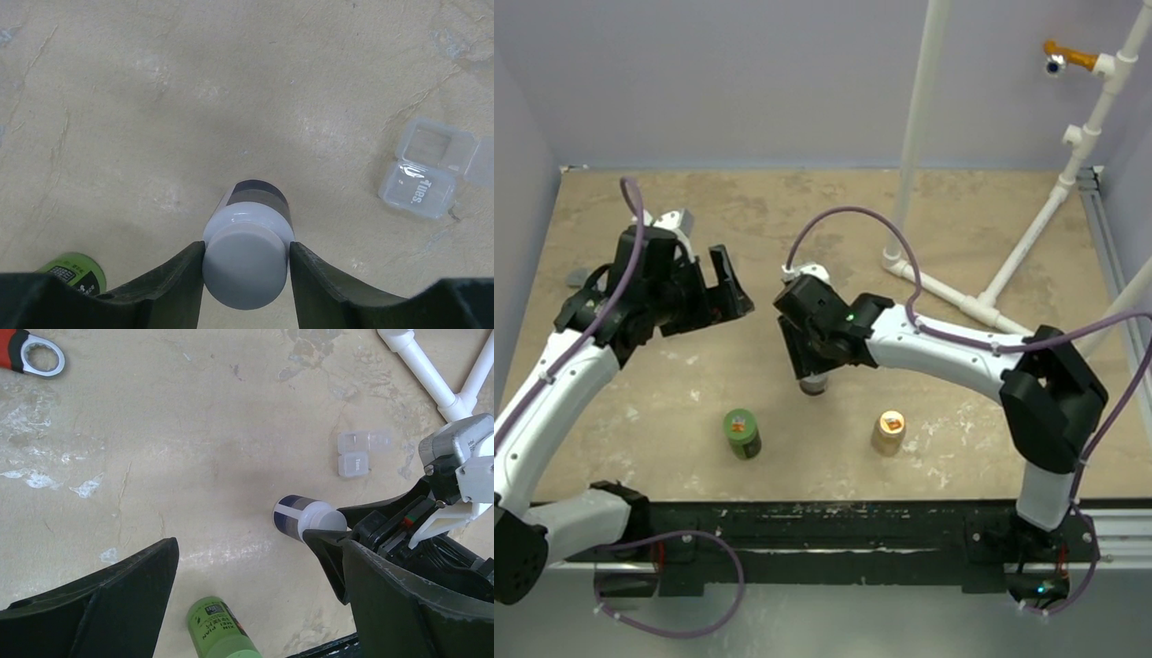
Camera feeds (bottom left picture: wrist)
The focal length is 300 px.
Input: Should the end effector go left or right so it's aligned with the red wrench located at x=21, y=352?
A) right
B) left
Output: B
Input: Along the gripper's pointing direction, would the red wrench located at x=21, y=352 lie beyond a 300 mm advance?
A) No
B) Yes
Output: A
